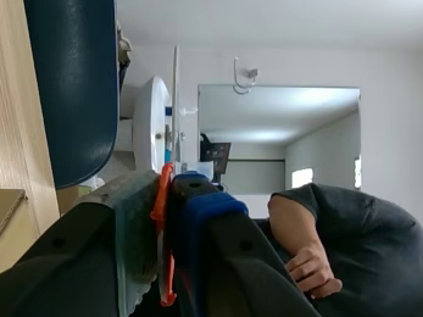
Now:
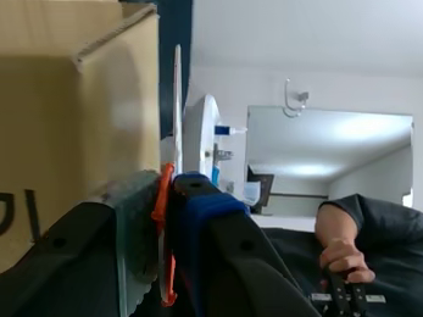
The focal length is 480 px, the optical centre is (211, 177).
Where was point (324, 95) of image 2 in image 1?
[273, 70]
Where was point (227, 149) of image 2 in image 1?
[179, 130]
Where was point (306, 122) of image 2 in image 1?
[257, 95]
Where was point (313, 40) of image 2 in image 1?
[259, 18]
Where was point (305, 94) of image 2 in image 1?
[254, 71]
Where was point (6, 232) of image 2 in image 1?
out of view
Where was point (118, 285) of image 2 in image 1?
on the gripper
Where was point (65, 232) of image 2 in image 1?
on the gripper
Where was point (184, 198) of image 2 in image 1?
on the gripper
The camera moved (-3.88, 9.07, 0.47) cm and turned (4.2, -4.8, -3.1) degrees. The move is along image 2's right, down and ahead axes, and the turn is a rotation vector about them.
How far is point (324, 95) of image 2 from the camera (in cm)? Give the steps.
Same point in image 1: (273, 70)
Lens distortion: small
Without the rotation = (273, 70) rotated by (-4.2, 4.8, 3.1) degrees = (318, 110)
Shift in y = 110 - 95 = 15 px
Pixels from centre = 110 - 177 = -67 px
Depth = (focal length * move down - pixels from centre * move ahead) / shift = (480 * 9.07 - (-67) * 0.47) / 15 = (4353.6 - (-31.49)) / 15 = 4385.09 / 15 = 292.3 cm
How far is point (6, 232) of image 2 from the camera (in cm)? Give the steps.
Same point in image 1: out of view, so can't triangulate
Depth by eye ≈ 14.9 cm
